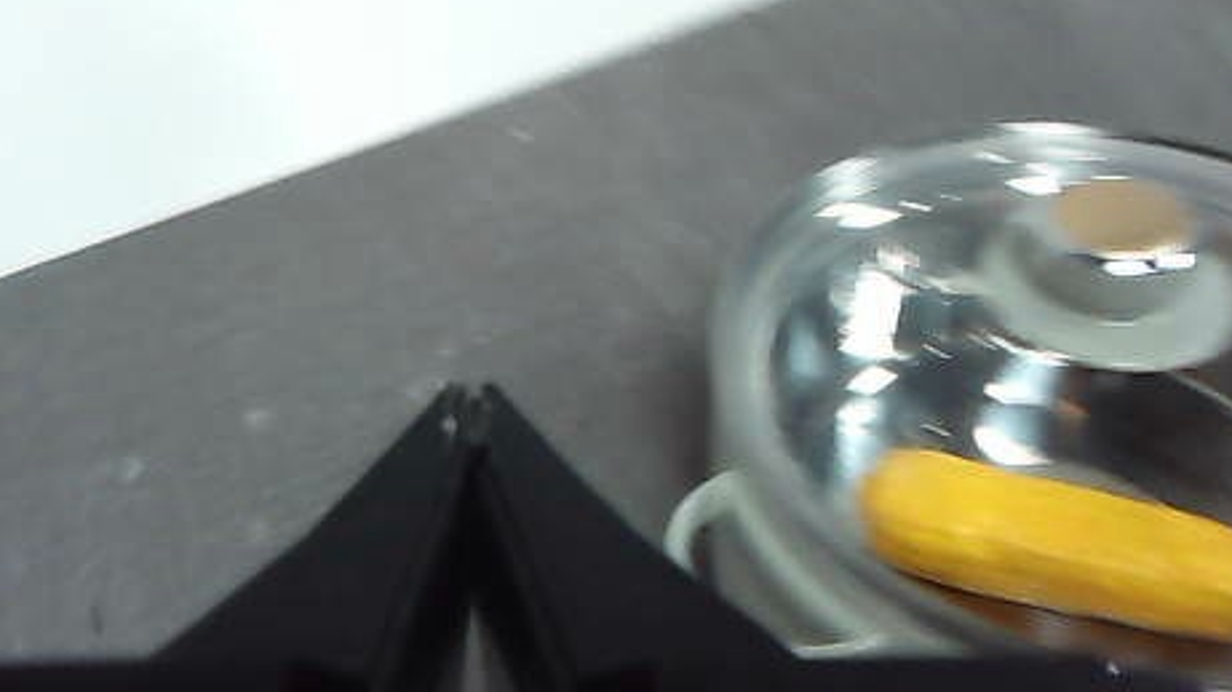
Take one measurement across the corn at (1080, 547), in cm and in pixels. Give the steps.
True span ≈ 4.2 cm
Edge pixels: (1067, 612), (1094, 487)
Span in pixels = √((1094 − 1067)² + (612 − 487)²) = 128 px
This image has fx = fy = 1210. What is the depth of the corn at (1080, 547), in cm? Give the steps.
Depth = focal length × true span ÷ span in pixels = 1210 × 4.2 ÷ 128 = 39.7 cm
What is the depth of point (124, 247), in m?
0.752
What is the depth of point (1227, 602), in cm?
37.9
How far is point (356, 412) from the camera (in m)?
0.610
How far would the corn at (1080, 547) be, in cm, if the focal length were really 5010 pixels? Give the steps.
Depth = focal length × true span ÷ span in pixels = 5010 × 4.2 ÷ 128 = 164.4 cm
